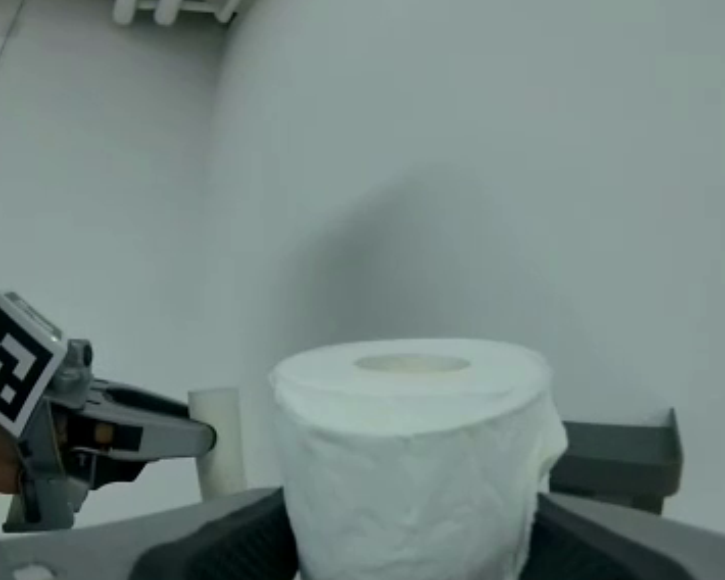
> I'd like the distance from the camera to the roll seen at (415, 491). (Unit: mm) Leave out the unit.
47
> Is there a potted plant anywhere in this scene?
No, there isn't one
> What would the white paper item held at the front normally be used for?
Wiping and cleaning in the bathroom
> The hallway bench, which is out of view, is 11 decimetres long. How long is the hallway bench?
The hallway bench is 11 decimetres long.
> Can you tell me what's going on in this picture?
A gripper holds a roll of toilet paper in front of a plain pale wall, while another gripper with a black-and-white marker on it holds a thin pale tube on the left.
